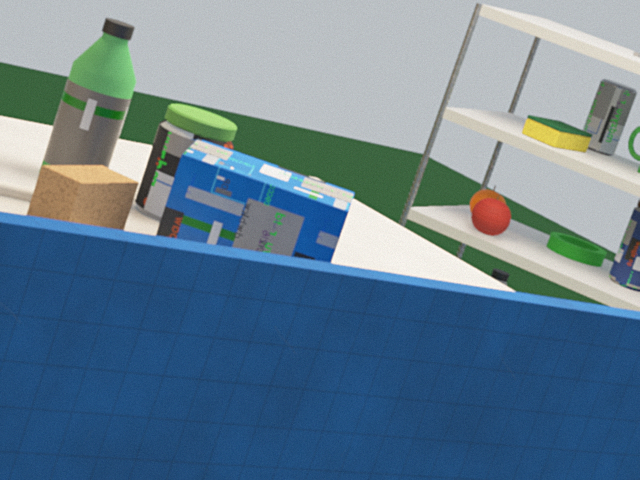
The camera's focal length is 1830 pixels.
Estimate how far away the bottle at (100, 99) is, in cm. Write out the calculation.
Real span ~ 6.2 cm
Edge pixels: (65, 88), (127, 108)
Span in the image = sqrt((127 - 65)**2 + (108 - 88)**2) = 65 px
Distance from the camera = focal length * real span / span in the image = 1830 * 6.2 / 65 = 174.6 cm
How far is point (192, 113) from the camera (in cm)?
177.0
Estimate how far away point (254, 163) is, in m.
1.670
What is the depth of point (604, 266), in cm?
316.5
